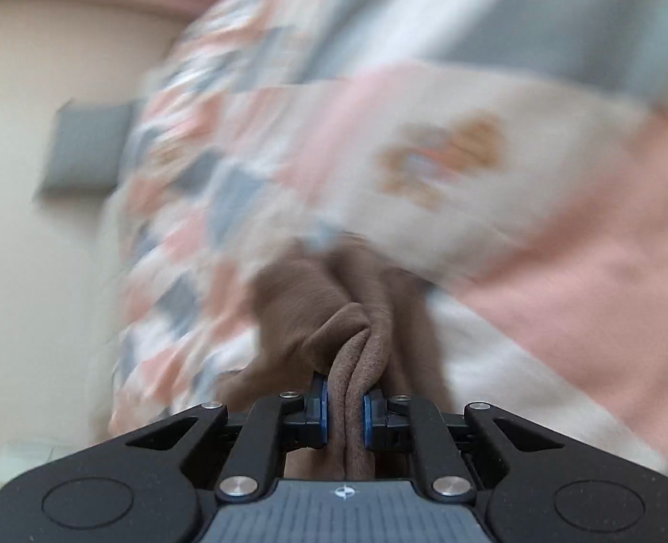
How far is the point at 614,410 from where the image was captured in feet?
0.329

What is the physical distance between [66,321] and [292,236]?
1.311 m

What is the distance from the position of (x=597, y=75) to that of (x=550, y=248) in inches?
3.46

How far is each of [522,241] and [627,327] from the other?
63mm

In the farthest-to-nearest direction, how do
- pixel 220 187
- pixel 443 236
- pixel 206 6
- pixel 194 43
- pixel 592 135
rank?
1. pixel 206 6
2. pixel 194 43
3. pixel 220 187
4. pixel 443 236
5. pixel 592 135

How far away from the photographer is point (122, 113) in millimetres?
1191

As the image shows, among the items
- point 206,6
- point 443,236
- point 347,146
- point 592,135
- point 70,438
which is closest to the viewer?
point 592,135

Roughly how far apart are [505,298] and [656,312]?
0.236 ft

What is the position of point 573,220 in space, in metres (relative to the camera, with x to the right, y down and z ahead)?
(0.104, -0.024, 0.131)

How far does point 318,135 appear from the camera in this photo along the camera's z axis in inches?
12.77

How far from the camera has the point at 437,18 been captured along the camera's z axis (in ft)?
0.629

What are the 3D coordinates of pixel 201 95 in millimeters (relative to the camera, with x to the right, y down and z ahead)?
(-313, -418, 737)

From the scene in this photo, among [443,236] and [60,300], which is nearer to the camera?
[443,236]

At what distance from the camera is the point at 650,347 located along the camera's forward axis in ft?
0.311

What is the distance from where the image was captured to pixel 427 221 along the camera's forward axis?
189mm

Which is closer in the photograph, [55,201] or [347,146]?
[347,146]

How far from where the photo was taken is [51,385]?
1.060 meters

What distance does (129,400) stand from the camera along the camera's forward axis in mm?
721

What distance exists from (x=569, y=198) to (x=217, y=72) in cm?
82.5

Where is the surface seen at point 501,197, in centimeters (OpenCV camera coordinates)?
(7.9, -3.7, 15.6)

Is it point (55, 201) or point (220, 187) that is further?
point (55, 201)

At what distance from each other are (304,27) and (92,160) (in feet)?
3.762

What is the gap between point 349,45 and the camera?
30.2 centimetres
